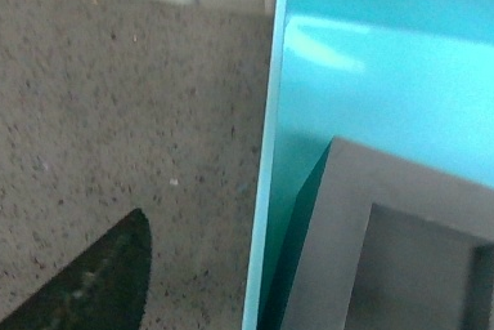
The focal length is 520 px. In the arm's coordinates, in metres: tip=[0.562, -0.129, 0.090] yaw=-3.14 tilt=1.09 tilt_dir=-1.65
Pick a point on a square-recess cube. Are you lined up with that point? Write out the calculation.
Square-recess cube: at (412, 325)
Going straight down, the gripper lands at: (280, 311)
Gap right in the picture ~ 0.048 m
Gap up in the picture ~ 0.000 m
Picture right, in the arm's axes = (cos(yaw), sin(yaw)) = (cos(-3.14), sin(-3.14)) = (-1.000, -0.002)
Picture up, in the arm's axes = (-sin(yaw), cos(yaw)) = (0.002, -1.000)
Move = gap right * picture right + gap up * picture up = 0.048 * (-1.000, -0.002) + 0.000 * (0.002, -1.000) = (-0.048, 0.000) m
Target = tip + move = (0.562, -0.129) + (-0.048, 0.000) = (0.514, -0.129) m
Distance to move = sqrt((-0.048)**2 + 0.000**2) = 0.048 m
Lined up (within 0.02 m)? 0.048 >= 0.02, so no
